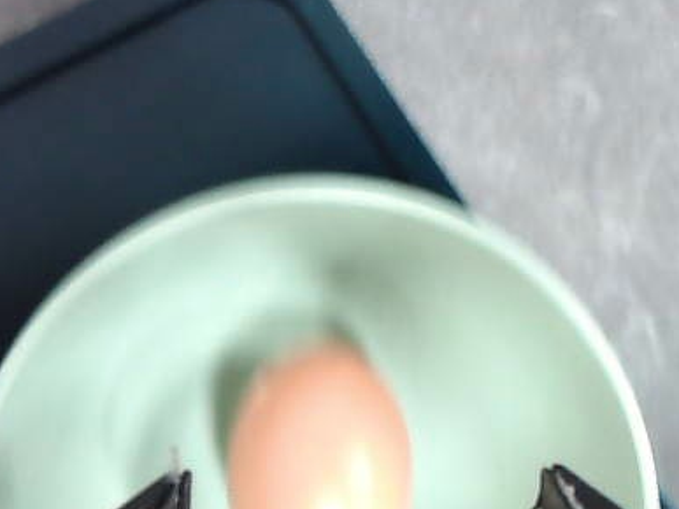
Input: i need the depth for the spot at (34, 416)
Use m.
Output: Approximately 0.165 meters.
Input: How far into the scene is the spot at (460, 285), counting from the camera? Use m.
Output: It's about 0.186 meters away.
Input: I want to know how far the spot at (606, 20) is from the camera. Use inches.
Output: Somewhere near 10.0 inches.
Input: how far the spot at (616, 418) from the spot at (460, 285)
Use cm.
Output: My estimate is 4.6 centimeters.
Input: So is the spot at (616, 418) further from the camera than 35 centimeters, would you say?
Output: no
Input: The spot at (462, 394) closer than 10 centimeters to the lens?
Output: no
